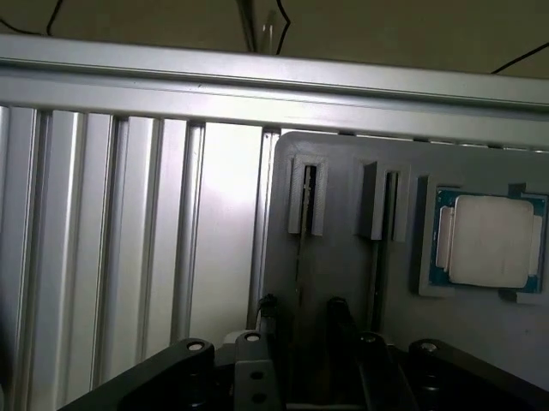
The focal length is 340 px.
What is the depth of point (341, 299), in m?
0.161
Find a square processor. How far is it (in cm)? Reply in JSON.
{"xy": [486, 235], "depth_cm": 15.6}
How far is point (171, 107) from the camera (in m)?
0.176
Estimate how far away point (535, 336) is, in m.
0.169
